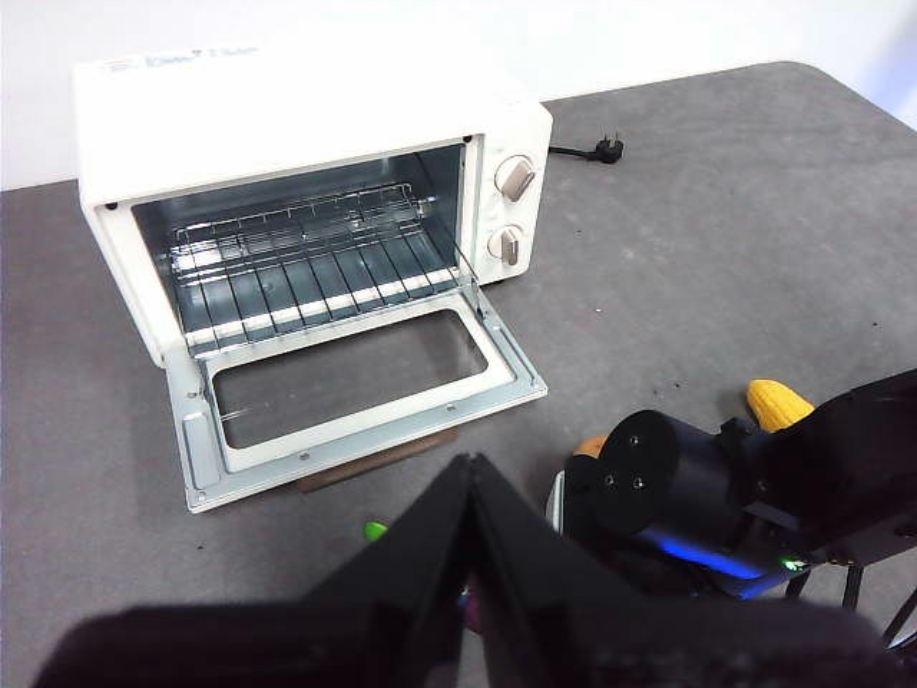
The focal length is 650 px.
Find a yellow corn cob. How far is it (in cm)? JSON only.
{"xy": [778, 407], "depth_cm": 56.6}
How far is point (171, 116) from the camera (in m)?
0.503
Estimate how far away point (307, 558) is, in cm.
49.3
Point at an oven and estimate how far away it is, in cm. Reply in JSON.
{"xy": [301, 244], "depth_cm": 65.7}
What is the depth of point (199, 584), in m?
0.475
